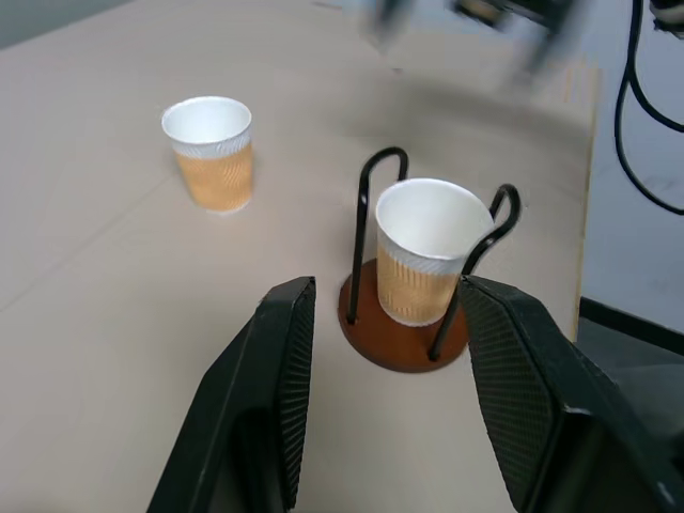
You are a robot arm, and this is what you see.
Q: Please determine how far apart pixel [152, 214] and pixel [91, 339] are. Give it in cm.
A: 13.0 centimeters.
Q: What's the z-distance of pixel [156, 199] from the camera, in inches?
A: 15.6 inches.
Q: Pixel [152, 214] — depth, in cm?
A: 38.5 centimeters.
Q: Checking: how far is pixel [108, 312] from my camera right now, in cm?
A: 31.7 centimeters.
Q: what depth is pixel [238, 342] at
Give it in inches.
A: 2.8 inches.
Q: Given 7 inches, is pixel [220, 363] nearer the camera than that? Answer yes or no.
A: Yes.
